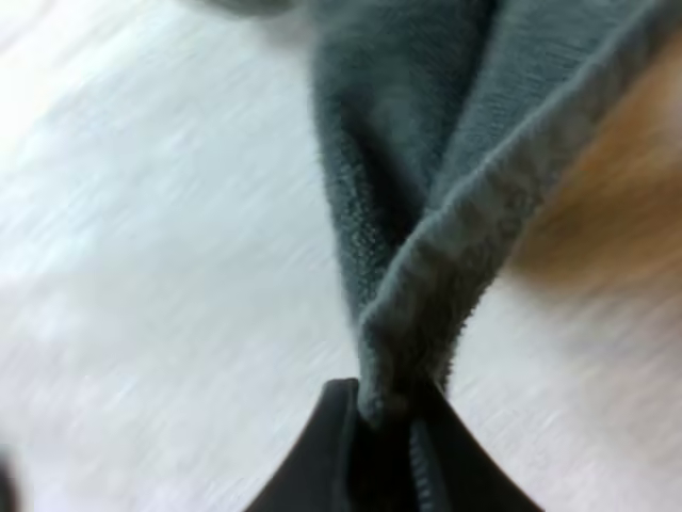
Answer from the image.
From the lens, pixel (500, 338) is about 24.6 cm away.
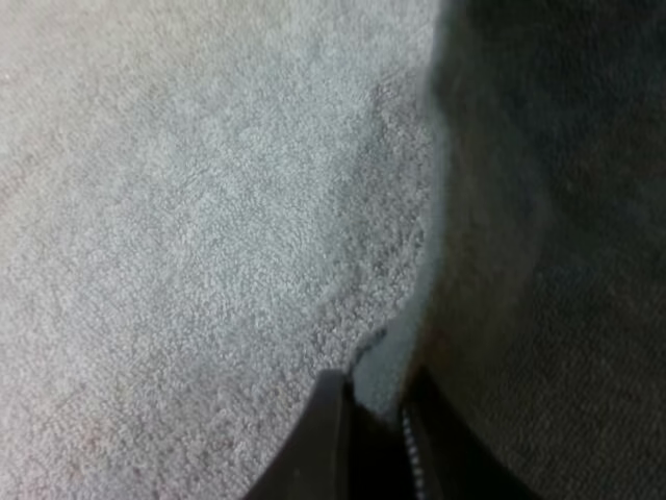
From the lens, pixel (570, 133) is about 19.9 cm away.
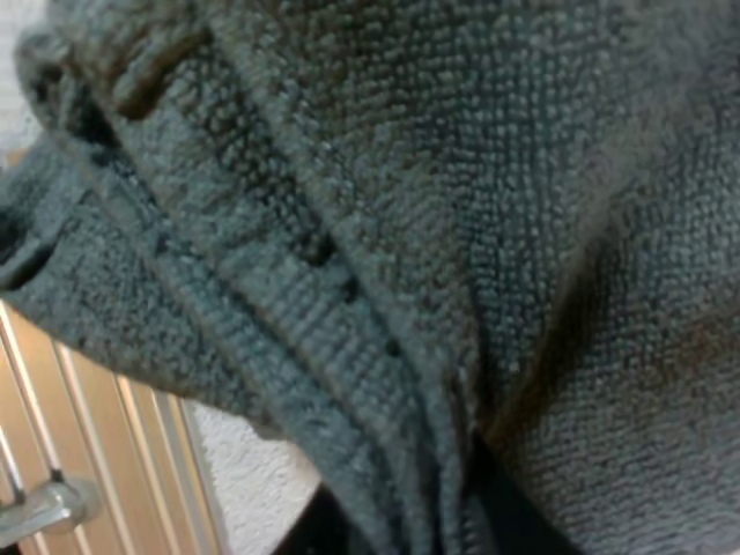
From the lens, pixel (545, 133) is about 11.7 cm away.
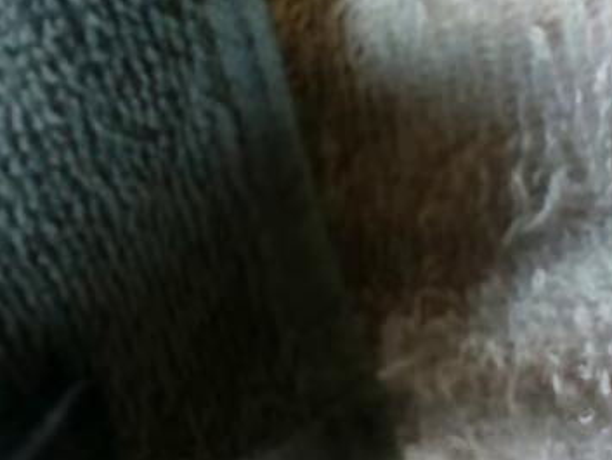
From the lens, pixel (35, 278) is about 12.0 cm away.
